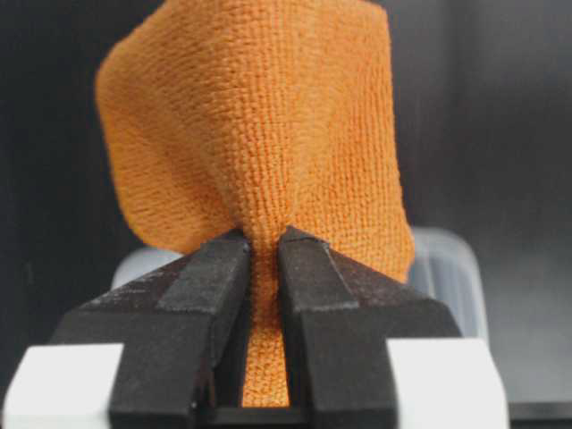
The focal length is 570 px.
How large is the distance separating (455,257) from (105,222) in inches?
8.60

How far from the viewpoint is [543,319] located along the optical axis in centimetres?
36.7

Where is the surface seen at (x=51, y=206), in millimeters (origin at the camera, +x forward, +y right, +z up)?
(368, -145, 3)

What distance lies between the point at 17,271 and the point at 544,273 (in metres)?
0.340

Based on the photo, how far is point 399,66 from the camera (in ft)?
1.162

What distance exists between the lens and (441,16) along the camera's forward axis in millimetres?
352

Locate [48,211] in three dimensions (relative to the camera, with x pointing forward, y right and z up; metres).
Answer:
(0.367, -0.147, 0.000)

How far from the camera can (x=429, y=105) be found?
356 mm

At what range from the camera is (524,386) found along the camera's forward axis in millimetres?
374

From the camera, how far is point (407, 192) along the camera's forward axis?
1.180ft

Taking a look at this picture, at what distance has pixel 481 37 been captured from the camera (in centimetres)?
35.3

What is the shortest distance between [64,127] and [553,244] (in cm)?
32.2

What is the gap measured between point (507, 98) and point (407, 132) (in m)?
0.065

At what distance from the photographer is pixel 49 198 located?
0.367m

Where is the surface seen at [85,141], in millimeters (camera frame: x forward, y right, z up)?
(366, -123, 45)

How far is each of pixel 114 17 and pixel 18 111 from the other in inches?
3.40

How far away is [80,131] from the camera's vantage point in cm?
36.6

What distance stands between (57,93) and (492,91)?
276mm
